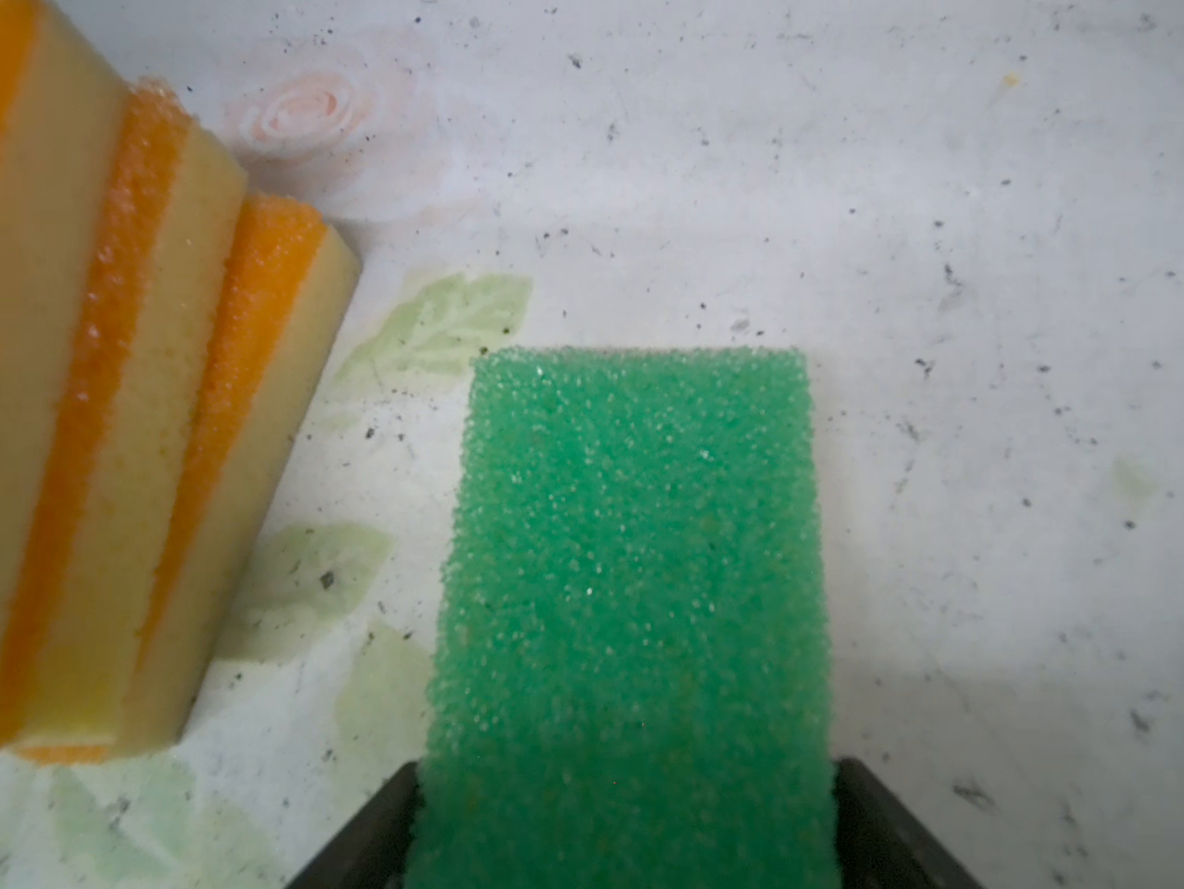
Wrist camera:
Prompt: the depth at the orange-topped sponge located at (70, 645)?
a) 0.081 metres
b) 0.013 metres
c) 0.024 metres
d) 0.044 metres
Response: a) 0.081 metres

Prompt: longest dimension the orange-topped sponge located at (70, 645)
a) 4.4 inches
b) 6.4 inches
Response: a) 4.4 inches

